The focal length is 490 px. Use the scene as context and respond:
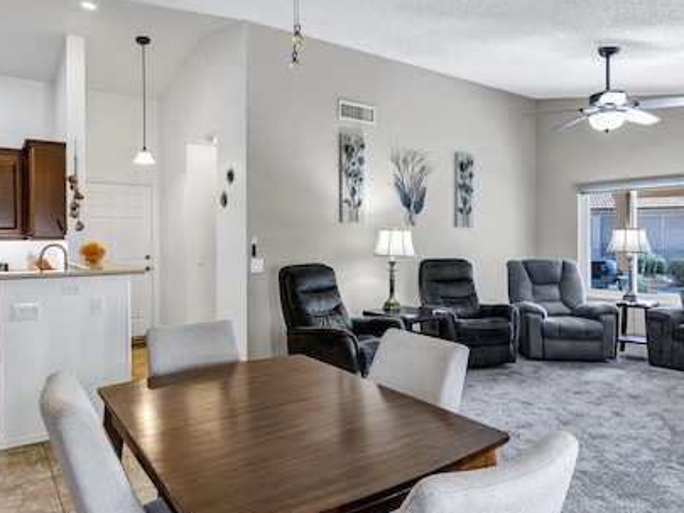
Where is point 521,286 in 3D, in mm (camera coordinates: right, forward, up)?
(2009, 5772, -325)

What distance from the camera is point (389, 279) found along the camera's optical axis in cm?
494

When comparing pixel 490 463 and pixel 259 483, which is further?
pixel 490 463

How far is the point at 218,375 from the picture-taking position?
200 centimetres

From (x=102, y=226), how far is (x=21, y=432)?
3231mm

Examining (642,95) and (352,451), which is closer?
(352,451)

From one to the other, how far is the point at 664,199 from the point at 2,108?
7.71 meters

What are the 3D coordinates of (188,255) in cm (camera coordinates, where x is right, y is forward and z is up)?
(-174, 542, 1)

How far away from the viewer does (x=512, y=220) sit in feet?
21.1

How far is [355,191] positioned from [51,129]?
370 centimetres

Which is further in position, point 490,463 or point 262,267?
point 262,267

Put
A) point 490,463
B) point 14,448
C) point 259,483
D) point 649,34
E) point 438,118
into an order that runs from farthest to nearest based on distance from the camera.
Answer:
1. point 438,118
2. point 649,34
3. point 14,448
4. point 490,463
5. point 259,483

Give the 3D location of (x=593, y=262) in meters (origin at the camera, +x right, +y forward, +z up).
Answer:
(3.19, 6.55, -0.06)

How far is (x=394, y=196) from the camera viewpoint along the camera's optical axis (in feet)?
16.7

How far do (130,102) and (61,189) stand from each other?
176cm

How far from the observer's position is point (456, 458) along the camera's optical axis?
4.27 ft

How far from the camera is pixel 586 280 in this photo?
6553mm

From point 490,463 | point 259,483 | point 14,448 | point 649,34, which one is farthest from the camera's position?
point 649,34

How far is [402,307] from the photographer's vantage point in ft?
16.4

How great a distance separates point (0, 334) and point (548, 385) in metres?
4.19

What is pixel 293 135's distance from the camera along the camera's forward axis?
4.27m

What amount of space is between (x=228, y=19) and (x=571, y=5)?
2.56 metres

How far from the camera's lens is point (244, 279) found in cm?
403
